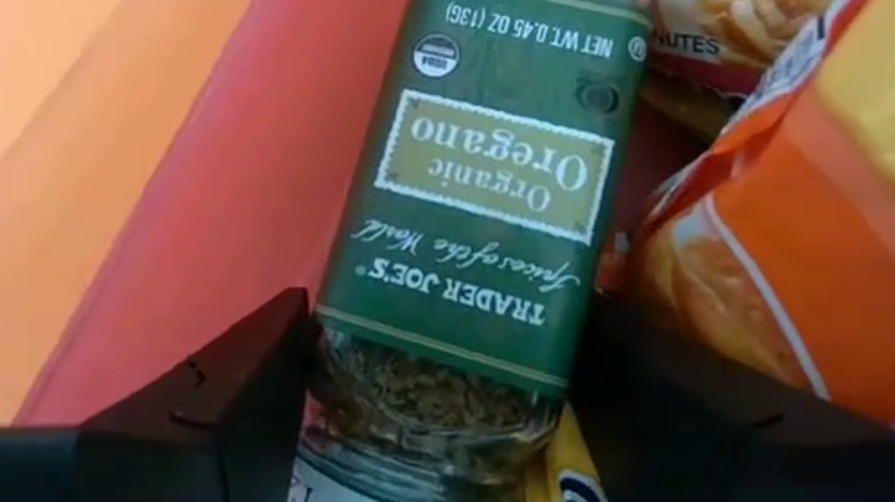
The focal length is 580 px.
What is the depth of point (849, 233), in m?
0.065
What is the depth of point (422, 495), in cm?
8.5
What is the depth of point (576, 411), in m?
0.095
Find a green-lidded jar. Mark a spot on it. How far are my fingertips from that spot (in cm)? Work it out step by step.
Where the fingertips would meet: pixel (432, 308), depth: about 10.9 cm
Green-lidded jar: pixel (467, 244), depth: about 8.6 cm
Ahead = object depth - fingertip depth = 8.6 - 10.9 = -2.3 cm
Right of the fingertips: about 0.3 cm
Down from the fingertips: about -1.3 cm
Straight-line distance = sqrt(ahead^2 + right^2 + down^2) = sqrt((-2.3)^2 + 0.3^2 + (-1.3)^2) = 2.7 cm
